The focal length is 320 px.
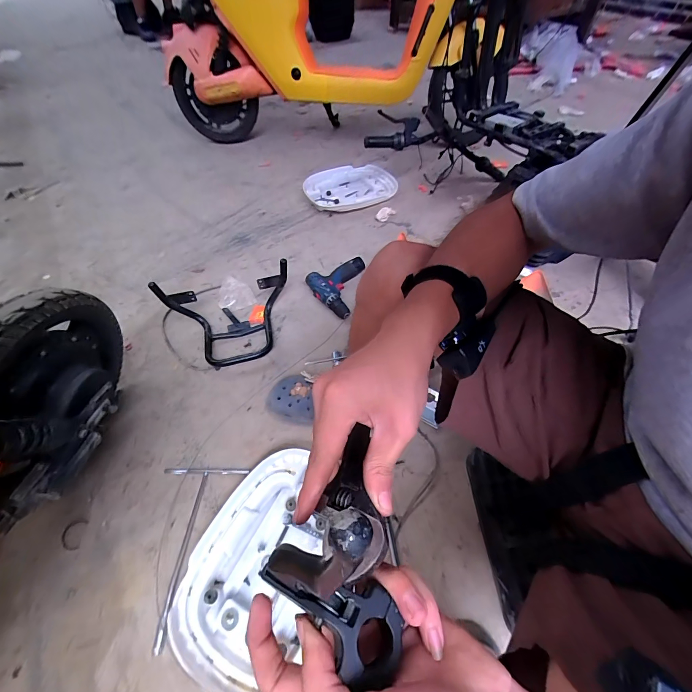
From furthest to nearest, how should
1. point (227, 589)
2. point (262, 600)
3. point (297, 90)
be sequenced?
point (297, 90) > point (227, 589) > point (262, 600)

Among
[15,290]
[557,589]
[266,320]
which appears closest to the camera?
[557,589]

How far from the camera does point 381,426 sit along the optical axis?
0.22 m

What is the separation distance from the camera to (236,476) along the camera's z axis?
2.174 ft

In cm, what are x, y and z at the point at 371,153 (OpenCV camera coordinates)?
(12.6, -94.9, 157.8)

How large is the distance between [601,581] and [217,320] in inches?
36.02

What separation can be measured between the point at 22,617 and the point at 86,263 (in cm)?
98.5

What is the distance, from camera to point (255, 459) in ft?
2.25

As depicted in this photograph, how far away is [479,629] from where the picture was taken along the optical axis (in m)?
0.52

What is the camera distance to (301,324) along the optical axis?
0.90 metres

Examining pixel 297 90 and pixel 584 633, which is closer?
pixel 584 633

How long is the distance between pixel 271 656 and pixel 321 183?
141.0cm

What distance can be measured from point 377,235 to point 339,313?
0.41 m

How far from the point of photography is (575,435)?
0.35 meters

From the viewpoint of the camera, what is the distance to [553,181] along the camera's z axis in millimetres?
287

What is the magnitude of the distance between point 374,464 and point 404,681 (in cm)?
11.0

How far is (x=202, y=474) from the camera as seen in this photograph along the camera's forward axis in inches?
26.11

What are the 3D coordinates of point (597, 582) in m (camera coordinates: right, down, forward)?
(0.242, 0.227, 0.308)

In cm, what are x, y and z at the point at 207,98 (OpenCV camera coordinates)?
(-60.1, -107.8, 139.3)

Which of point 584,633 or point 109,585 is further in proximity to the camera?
point 109,585

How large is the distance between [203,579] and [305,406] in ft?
1.13

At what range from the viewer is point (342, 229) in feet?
3.85

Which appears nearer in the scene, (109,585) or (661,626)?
(661,626)
